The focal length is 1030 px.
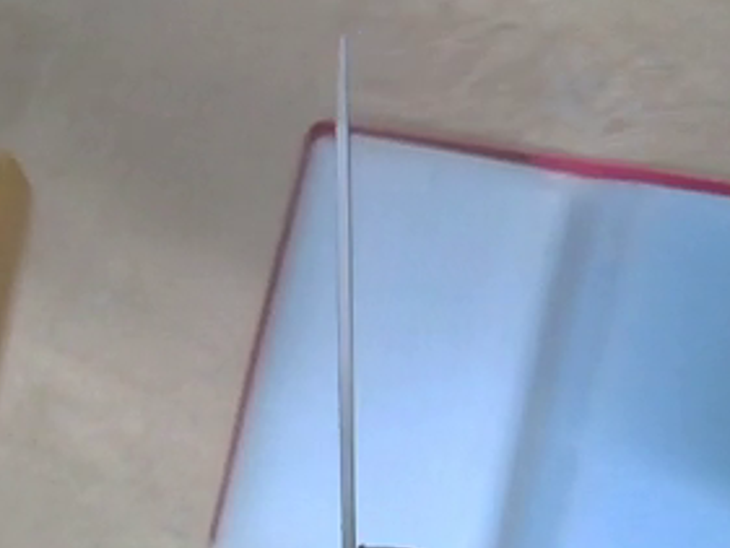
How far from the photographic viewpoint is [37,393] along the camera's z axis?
29.8 cm

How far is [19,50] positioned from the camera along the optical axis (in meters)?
0.33

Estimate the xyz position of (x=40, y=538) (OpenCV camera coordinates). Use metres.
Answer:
(-0.091, 0.074, 0.288)

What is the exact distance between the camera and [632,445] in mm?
186

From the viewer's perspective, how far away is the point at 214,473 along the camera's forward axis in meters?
0.25

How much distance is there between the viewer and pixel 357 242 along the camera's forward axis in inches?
8.96

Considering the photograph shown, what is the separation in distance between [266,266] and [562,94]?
85 mm

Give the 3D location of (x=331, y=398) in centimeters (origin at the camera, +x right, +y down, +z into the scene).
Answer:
(-0.8, 2.7, 22.9)

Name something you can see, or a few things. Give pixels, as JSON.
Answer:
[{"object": "thin card", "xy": [346, 320]}]

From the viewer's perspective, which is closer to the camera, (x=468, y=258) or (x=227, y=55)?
(x=468, y=258)

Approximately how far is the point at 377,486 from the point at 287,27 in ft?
0.39

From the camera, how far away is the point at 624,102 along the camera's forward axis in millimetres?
203

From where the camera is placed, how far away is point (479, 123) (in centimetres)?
22.2

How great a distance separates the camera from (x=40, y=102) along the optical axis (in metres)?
0.32

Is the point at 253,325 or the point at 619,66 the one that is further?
the point at 253,325

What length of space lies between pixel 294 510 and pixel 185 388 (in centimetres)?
4.9

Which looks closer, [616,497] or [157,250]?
[616,497]

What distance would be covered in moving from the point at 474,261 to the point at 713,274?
0.158ft
